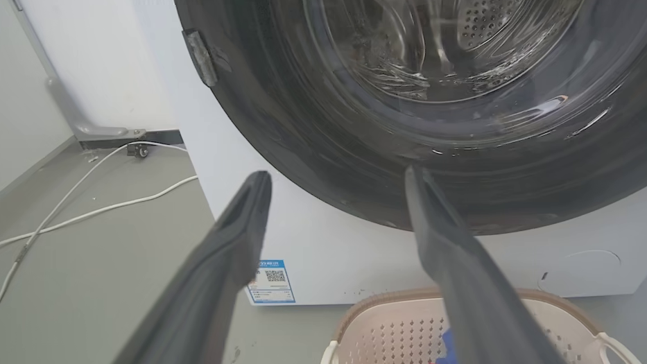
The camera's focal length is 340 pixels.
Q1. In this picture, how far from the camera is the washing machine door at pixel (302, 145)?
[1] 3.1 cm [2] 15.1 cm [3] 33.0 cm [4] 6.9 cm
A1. [3] 33.0 cm

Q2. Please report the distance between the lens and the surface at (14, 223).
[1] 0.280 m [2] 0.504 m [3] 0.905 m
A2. [3] 0.905 m

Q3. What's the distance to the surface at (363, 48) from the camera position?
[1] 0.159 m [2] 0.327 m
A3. [2] 0.327 m

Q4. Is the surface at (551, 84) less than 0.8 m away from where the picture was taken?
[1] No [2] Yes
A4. [2] Yes

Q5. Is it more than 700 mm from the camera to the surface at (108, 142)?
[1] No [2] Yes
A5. [2] Yes

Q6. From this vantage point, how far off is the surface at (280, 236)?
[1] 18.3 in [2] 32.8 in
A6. [1] 18.3 in

